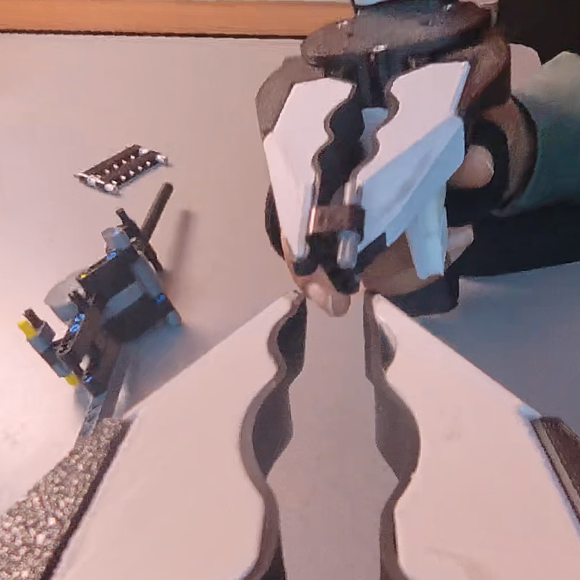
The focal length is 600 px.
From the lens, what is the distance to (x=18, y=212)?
0.428 metres

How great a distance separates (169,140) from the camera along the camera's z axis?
1.629 ft

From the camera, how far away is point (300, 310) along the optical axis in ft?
0.442

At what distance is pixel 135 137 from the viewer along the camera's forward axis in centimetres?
50.3

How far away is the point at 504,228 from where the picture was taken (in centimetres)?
34.3

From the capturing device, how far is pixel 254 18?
0.653m
